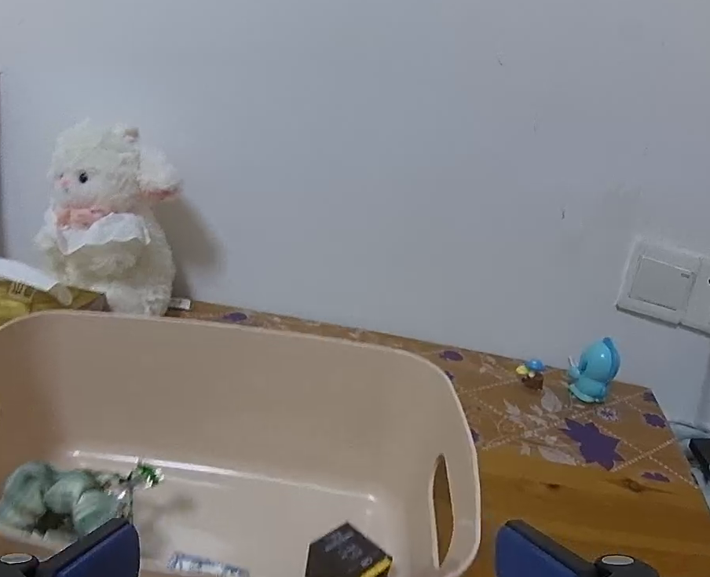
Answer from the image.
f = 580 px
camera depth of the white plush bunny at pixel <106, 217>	54.1 cm.
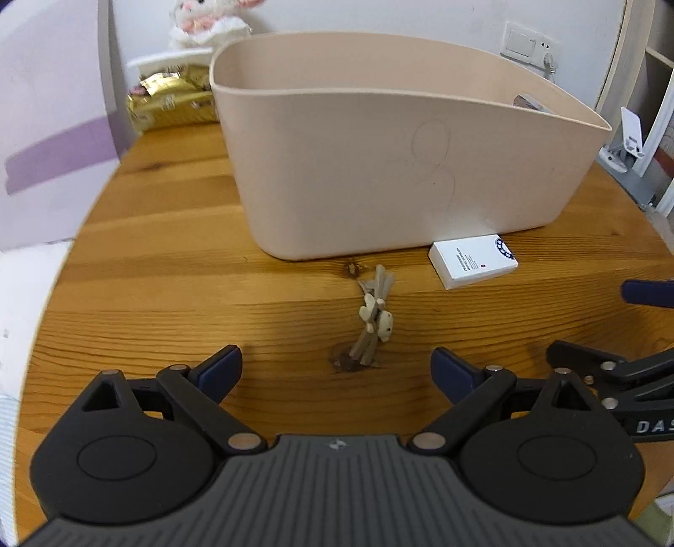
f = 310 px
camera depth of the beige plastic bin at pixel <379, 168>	14.0 cm.
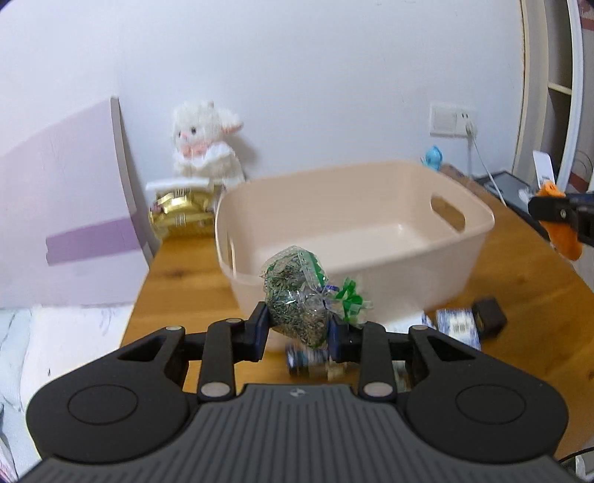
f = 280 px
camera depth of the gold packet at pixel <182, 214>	45.2 cm.
